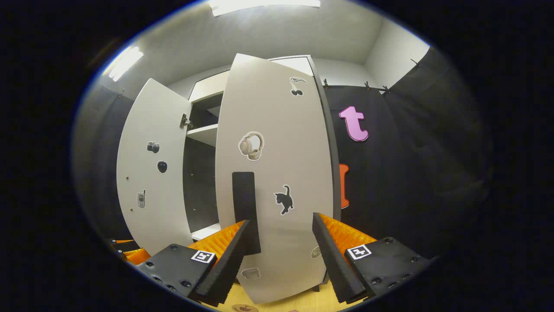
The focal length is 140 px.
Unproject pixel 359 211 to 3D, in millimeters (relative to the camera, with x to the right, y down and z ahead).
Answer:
(480, 348, 660)

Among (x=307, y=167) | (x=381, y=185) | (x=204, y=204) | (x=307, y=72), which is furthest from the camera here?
(x=381, y=185)

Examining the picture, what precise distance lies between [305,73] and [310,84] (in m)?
0.054

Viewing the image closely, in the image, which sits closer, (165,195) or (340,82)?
(165,195)

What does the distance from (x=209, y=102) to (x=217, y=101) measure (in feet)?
0.111

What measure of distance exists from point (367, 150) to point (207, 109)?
2.997 ft

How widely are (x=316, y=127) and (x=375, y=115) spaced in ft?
2.552

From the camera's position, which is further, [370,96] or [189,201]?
[370,96]

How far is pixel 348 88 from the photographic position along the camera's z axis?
2.750 feet

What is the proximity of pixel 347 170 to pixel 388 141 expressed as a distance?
1.285 ft

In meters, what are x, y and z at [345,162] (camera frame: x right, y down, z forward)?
(0.384, 0.022, 0.720)

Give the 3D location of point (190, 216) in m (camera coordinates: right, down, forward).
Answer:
(-0.335, 0.251, 0.409)

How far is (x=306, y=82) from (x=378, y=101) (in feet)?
2.787

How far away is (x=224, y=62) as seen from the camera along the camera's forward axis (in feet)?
5.184

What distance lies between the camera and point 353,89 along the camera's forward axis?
0.831 meters

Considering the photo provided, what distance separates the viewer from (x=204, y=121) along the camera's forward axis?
539mm

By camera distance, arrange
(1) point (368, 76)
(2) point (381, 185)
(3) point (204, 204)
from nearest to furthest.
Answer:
(3) point (204, 204)
(2) point (381, 185)
(1) point (368, 76)

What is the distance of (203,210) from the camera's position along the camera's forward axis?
0.490 meters

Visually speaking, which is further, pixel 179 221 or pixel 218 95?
pixel 218 95

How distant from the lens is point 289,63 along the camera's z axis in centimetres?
38.9

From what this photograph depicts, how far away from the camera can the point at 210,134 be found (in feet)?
1.507

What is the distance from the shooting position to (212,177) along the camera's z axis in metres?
0.593

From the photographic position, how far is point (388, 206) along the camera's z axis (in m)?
0.616
